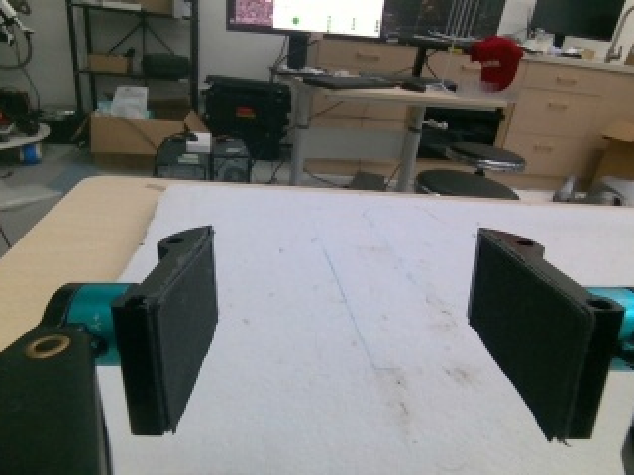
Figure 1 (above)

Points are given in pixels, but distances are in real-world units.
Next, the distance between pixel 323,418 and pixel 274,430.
About 0.022 meters.
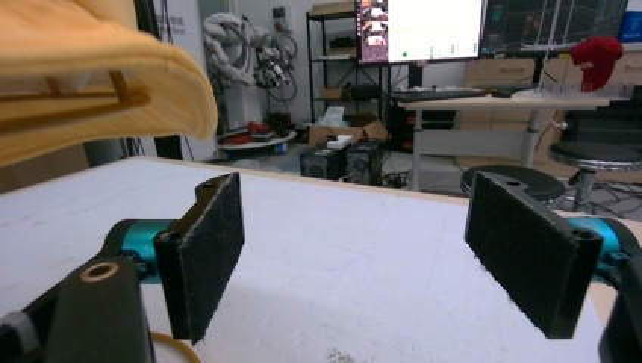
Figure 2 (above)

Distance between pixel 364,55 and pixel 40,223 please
My estimate is 1.620 meters.
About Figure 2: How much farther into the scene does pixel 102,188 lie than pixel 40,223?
It's 0.114 meters deeper.
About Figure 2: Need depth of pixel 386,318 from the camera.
Pixel 386,318 sits about 0.260 meters away.
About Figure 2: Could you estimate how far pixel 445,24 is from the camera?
The depth is 1.569 meters.
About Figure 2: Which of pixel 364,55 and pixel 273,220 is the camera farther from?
Pixel 364,55 lies farther out.
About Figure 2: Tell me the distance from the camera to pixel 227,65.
Estimated at 2.661 meters.
